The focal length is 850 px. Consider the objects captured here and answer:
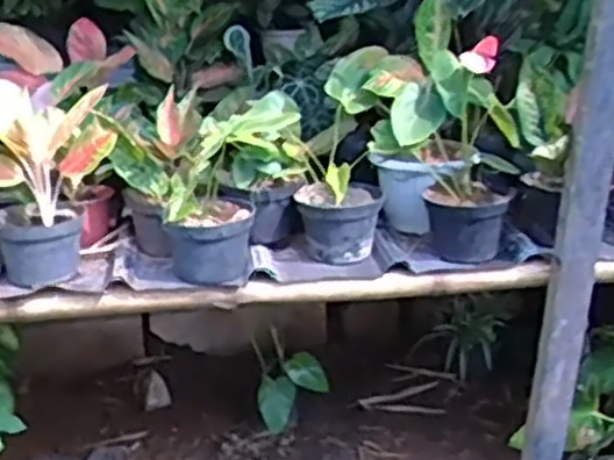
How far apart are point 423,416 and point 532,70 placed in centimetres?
134.2

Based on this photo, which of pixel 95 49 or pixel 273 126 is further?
pixel 95 49

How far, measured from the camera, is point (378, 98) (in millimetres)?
1760

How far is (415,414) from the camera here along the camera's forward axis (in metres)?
2.762

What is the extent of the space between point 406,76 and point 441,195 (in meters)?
0.260

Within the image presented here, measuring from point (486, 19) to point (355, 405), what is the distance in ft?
4.648

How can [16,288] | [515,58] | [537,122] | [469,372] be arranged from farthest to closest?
[469,372]
[515,58]
[537,122]
[16,288]

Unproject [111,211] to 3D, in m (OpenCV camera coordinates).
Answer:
(-0.445, -0.041, 1.906)

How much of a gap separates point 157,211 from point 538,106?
824mm

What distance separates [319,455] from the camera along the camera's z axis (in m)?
2.558

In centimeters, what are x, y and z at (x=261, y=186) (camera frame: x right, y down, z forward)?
(-9.4, -8.9, 172.2)

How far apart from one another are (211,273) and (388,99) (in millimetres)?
514

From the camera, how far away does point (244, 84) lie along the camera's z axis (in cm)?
212.0

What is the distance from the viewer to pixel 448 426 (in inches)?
106.94

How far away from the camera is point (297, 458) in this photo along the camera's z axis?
2536 millimetres

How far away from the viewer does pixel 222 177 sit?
1.756m

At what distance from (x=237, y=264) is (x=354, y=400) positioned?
1323 mm

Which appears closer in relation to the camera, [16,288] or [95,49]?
[16,288]

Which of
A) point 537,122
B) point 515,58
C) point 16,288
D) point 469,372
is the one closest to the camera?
point 16,288

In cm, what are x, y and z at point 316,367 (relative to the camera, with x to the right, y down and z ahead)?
(2.9, 41.6, 255.5)

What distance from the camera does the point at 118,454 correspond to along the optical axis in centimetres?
249.2

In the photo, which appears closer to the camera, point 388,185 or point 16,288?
point 16,288

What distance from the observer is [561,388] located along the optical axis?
5.888 feet
